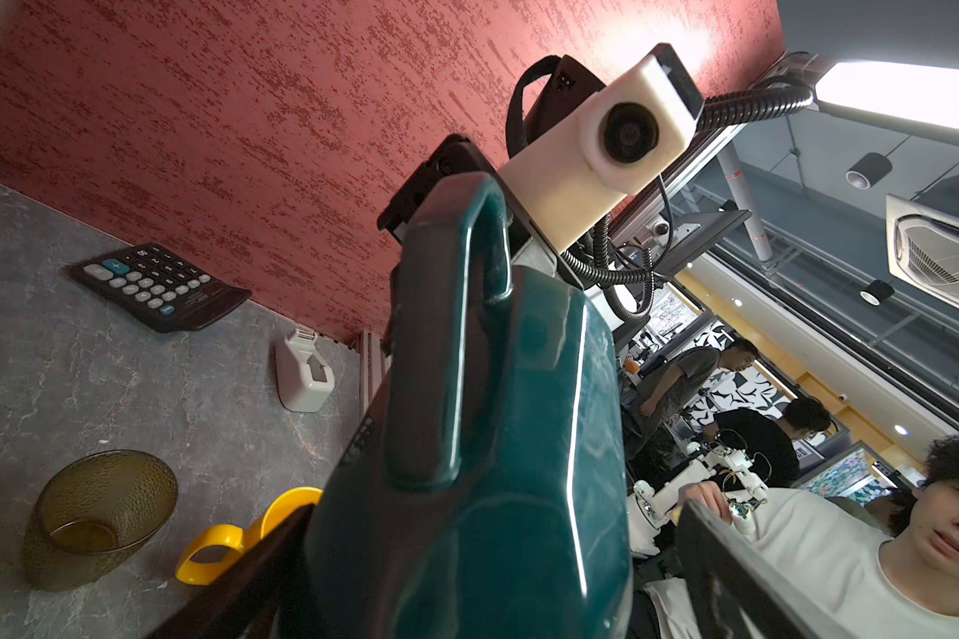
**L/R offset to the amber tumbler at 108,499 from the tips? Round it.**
Left: 13 in

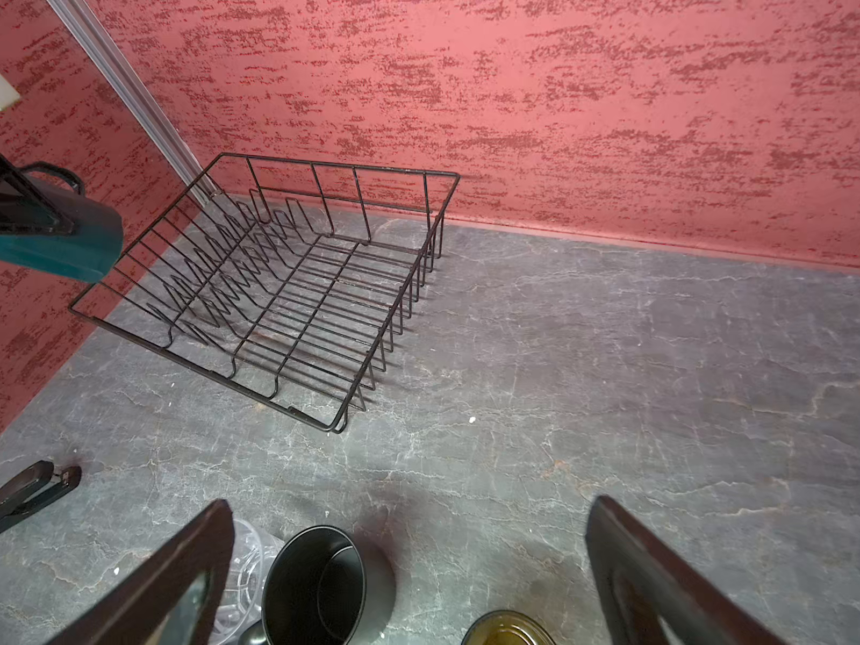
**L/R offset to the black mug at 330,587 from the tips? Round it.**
Left: 3 in

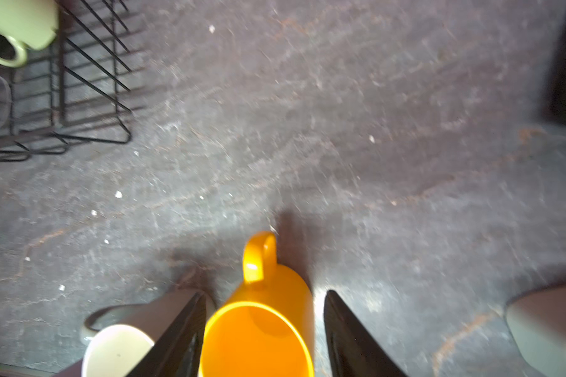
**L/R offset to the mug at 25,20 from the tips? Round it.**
Left: 12 in

